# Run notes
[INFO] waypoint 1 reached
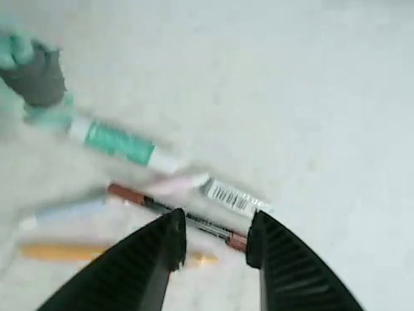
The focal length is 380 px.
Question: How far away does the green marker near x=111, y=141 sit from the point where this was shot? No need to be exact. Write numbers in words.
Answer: Twenty-nine centimetres

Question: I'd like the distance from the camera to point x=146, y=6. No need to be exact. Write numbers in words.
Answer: Thirty-one centimetres

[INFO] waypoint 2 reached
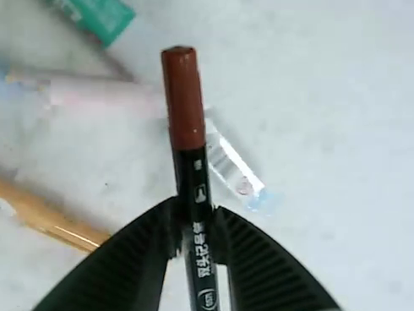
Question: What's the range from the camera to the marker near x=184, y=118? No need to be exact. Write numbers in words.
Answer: Eleven centimetres

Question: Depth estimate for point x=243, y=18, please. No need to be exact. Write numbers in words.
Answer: Nineteen centimetres

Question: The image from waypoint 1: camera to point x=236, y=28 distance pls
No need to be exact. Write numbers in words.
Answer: Thirty-two centimetres

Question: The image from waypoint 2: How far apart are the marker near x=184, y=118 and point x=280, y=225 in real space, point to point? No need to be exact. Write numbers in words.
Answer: Fourteen centimetres

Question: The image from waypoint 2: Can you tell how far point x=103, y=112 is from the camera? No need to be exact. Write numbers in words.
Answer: Eighteen centimetres

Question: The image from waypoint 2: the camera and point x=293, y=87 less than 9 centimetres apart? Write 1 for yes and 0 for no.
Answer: 0

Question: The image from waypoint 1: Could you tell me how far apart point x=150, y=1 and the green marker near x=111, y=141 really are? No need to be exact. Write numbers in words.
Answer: Twelve centimetres

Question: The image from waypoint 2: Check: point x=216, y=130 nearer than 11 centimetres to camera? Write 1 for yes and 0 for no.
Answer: 0

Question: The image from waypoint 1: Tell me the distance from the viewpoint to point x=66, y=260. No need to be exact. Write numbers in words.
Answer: Twenty-eight centimetres

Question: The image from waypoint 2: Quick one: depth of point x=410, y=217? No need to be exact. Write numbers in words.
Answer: Twenty-seven centimetres

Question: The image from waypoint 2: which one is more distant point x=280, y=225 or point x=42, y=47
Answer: Point x=280, y=225

